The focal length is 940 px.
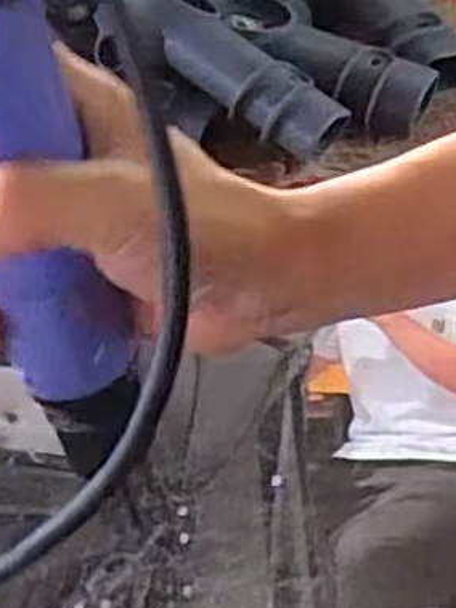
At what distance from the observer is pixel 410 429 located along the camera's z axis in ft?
1.311

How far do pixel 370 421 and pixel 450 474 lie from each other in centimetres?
4.2

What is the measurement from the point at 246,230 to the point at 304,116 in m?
0.265

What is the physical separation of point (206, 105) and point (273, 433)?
21.6 cm

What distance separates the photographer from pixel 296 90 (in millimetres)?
518

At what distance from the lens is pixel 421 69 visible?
56.8 centimetres

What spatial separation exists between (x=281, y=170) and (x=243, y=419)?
0.611 feet

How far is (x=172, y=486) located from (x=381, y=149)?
26.8 cm

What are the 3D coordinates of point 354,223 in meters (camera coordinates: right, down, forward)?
(0.038, -0.024, 0.281)

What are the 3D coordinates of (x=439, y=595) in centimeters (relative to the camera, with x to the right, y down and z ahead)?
(7.5, 10.2, 34.6)

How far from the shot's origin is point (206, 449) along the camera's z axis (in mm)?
404

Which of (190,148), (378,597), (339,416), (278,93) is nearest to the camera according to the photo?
(190,148)

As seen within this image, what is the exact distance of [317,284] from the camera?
284 millimetres

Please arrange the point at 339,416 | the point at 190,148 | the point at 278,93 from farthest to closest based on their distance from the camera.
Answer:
the point at 278,93
the point at 339,416
the point at 190,148

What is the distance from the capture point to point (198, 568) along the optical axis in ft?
1.197

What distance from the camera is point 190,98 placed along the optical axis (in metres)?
0.539

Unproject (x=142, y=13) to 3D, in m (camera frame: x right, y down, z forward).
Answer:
(-0.049, -0.165, 0.519)

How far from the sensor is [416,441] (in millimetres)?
394

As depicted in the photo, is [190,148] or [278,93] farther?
[278,93]

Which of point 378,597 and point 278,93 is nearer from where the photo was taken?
point 378,597

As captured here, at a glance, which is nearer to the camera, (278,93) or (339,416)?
(339,416)

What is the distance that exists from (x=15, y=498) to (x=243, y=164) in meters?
0.248

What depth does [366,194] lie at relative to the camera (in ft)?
0.930
